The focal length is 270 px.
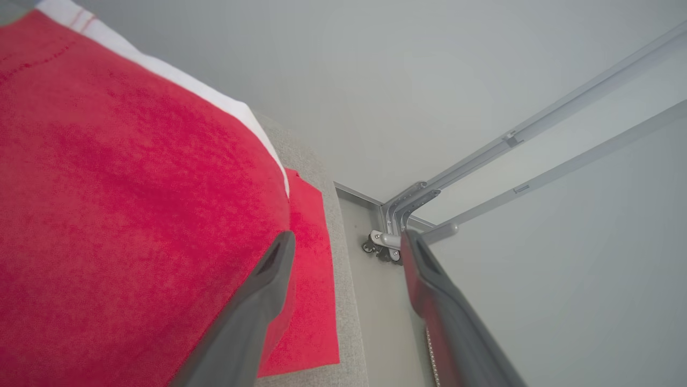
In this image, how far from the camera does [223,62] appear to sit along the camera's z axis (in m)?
0.422
